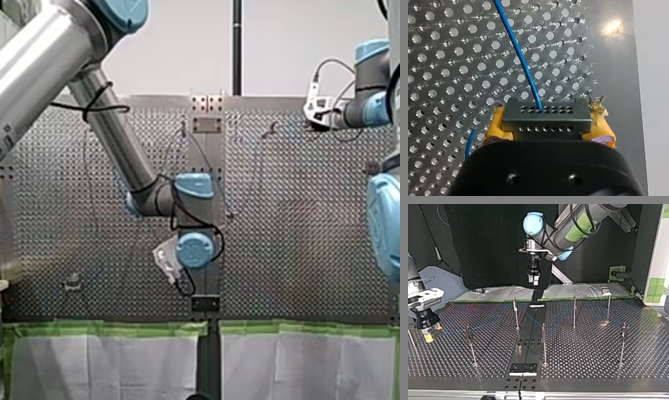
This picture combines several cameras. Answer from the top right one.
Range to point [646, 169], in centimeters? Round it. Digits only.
35
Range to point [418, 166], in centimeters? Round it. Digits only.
30
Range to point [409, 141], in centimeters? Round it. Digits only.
29
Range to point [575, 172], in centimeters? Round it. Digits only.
8
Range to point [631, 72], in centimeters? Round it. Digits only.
31
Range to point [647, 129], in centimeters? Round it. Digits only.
34
